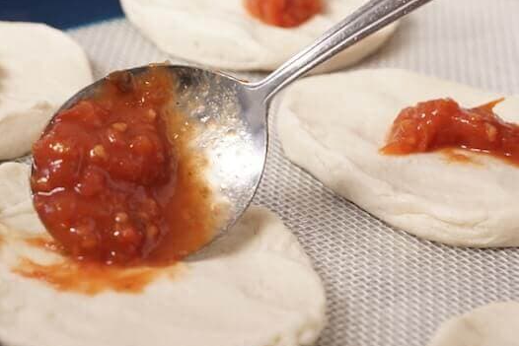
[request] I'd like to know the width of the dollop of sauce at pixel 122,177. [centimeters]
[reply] roughly 3.8 centimeters
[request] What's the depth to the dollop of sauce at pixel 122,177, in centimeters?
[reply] roughly 47.7 centimeters
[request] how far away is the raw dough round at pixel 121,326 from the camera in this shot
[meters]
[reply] roughly 0.453 meters
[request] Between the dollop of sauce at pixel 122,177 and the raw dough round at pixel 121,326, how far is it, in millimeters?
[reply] roughly 37 millimeters
